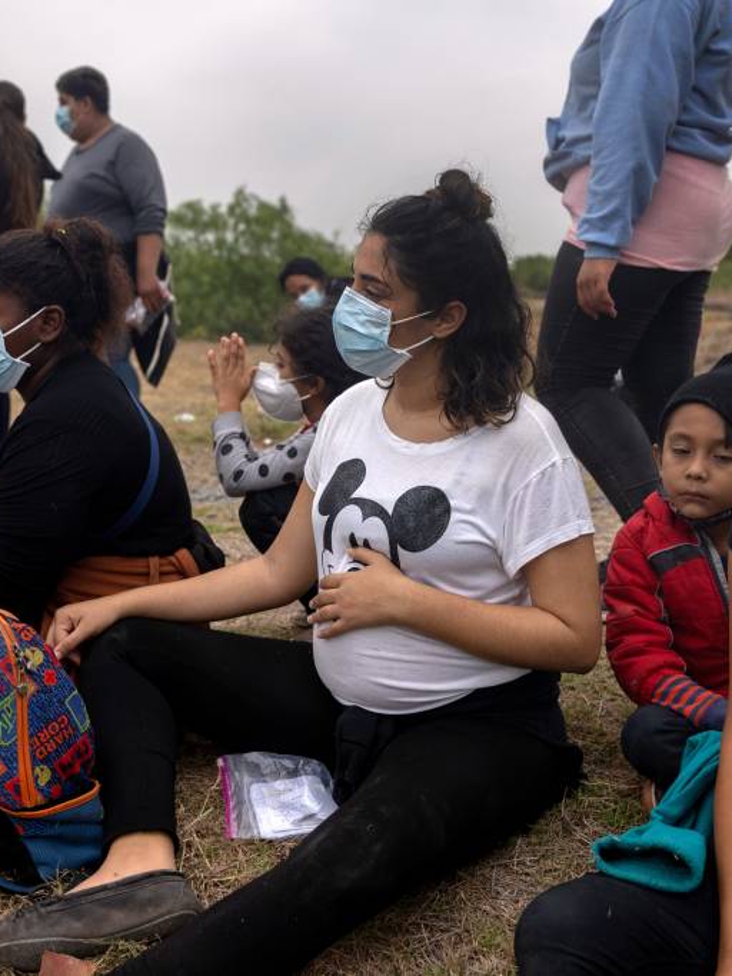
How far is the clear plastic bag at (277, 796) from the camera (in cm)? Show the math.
Edge pixels: (222, 796), (334, 797)
Physical size ≈ 24.4 cm
Size in the image = √((334 − 222)² + (797 − 796)²) = 112 px
Focal length ≈ 1110 px
Distance = focal length × physical size ÷ size in the image = 1110 × 24.4 ÷ 112 = 241.8 cm
